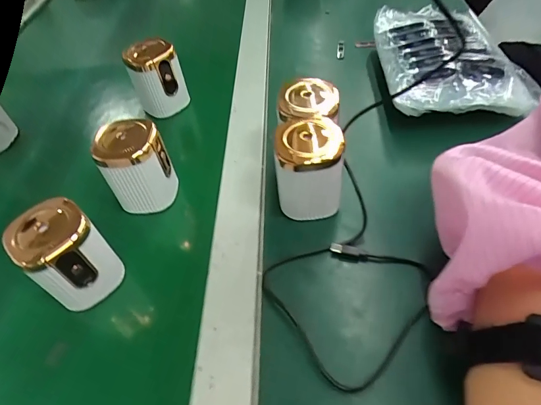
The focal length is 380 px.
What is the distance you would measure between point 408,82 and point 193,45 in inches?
19.11

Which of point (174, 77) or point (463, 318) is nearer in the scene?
point (463, 318)

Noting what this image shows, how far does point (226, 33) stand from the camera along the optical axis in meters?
0.628

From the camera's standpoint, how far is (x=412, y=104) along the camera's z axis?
1.237 ft

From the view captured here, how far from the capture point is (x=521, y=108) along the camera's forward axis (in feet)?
1.251

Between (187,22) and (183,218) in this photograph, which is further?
(187,22)

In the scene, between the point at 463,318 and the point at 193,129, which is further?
the point at 193,129

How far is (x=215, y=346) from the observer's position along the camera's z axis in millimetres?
271

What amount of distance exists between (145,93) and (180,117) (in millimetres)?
53

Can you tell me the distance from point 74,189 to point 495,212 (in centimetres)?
47.6

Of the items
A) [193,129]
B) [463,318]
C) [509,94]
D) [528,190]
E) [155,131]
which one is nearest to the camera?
[528,190]

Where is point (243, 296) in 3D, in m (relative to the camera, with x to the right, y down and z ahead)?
(-0.021, 0.073, 0.292)

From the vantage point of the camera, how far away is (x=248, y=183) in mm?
366

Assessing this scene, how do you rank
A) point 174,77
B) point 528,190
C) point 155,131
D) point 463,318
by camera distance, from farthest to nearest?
point 174,77
point 155,131
point 463,318
point 528,190

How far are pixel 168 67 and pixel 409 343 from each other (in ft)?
1.192

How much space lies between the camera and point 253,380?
25.5cm

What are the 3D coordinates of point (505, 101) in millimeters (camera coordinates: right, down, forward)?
(234, -101, 378)

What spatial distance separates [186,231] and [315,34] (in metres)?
0.395

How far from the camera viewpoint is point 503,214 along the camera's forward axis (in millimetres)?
204

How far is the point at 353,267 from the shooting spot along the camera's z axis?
30.9 centimetres

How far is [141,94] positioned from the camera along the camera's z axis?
0.444 m

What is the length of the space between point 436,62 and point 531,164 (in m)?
0.200

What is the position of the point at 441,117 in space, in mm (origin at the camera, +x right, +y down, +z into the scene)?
(172, -86, 382)
